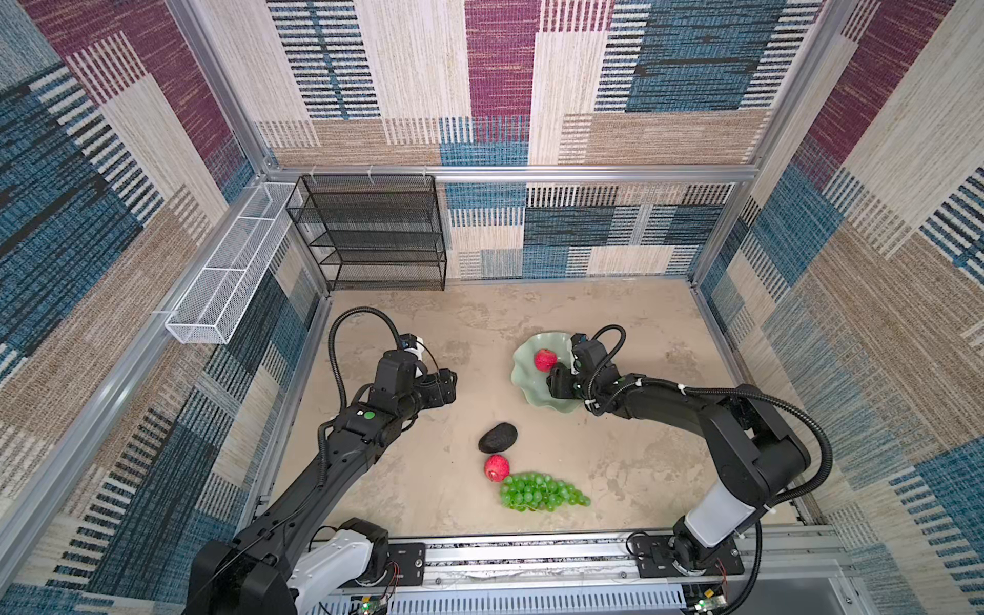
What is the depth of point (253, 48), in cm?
76.3
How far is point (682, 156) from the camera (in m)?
0.96
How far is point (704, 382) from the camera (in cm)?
100.7
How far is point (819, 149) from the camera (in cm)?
79.2
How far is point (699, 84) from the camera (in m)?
0.83
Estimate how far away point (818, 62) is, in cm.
77.6
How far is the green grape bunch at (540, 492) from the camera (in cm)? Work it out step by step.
True size ≈ 17.1 cm
Edge pixels: (499, 492), (580, 492)
Size in pixels = 580 − 499 = 81 px
Focal length ≈ 390 px
Distance = focal length × true size / size in pixels = 390 × 17.1 / 81 = 82.3 cm
